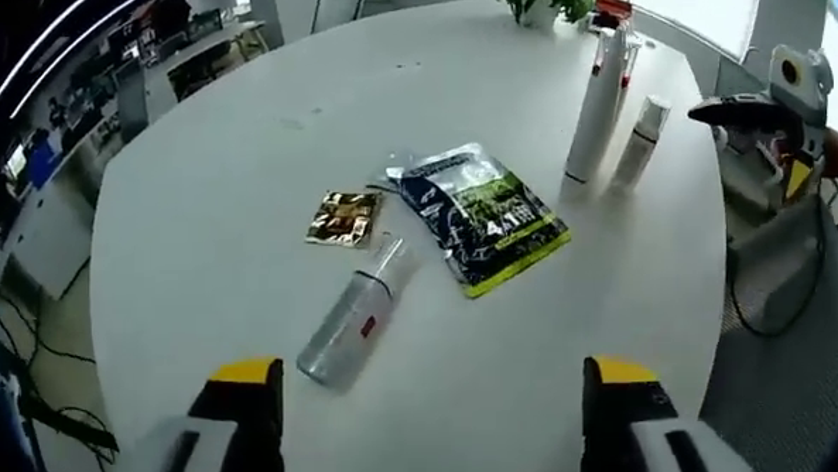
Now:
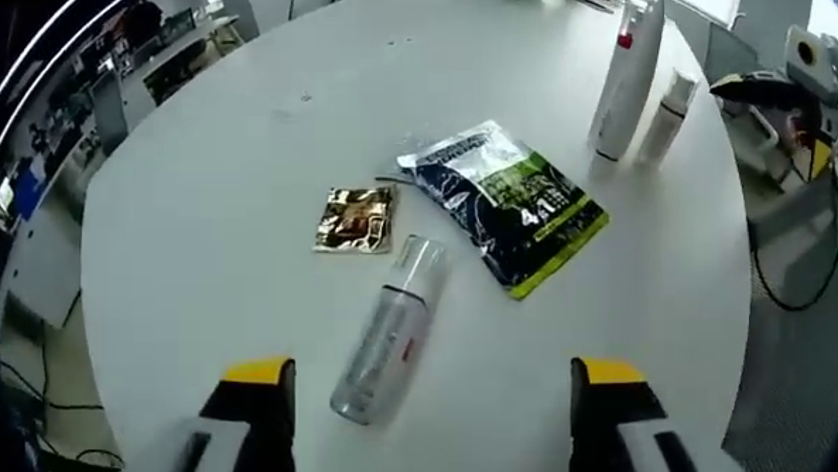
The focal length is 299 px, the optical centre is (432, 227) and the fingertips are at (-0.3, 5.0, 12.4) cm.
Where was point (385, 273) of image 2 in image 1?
[359, 263]
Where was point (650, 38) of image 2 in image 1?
[610, 66]
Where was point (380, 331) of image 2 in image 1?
[347, 307]
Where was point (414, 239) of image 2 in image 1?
[387, 237]
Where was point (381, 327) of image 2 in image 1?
[347, 304]
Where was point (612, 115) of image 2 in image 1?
[579, 138]
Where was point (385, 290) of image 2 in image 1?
[357, 275]
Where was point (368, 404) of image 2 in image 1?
[329, 368]
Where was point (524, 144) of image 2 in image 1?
[502, 165]
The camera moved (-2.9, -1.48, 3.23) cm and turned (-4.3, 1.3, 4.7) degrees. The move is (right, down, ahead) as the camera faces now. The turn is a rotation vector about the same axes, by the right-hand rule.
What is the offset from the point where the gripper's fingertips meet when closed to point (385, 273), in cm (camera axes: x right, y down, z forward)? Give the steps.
In image 1: (359, 263)
Lens distortion: small
Without the rotation = (359, 263) rotated by (4.3, -1.3, -4.7) degrees = (355, 247)
Disparity in x = 355 - 385 = -30 px
Pixels from centre = 355 - 432 = -77 px
Depth = (focal length * move right - pixels from centre * move ahead) / disparity = (299 * (-2.9) - (-77) * 3.23) / (-30) = (-867.1 - (-248.71)) / (-30) = -618.39 / (-30) = 20.6 cm
Right of the camera = (x - centre x) * depth / focal length = (385 - 432) * 20.6 / 299 = -3.2 cm
Down from the camera = (y - centre y) * depth / focal length = (273 - 227) * 20.6 / 299 = 3.2 cm
Offset = (right, down, depth) - fingertips = (-3.2, 3.2, 20.6) - (-0.3, 5.0, 12.4) = (-2.9, -1.8, 8.2) cm
Between the fingers? no
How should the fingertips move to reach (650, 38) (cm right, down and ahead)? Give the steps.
In image 1: (610, 66)
Lens distortion: too large to triangulate
Depth by eye ~ 14.1 cm
Right of the camera ~ 16.1 cm
Down from the camera ~ -13.9 cm
Offset = (right, down, depth) - fingertips = (16.1, -13.9, 14.1) - (-0.3, 5.0, 12.4) = (16.4, -18.9, 1.7) cm
Between the fingers? no
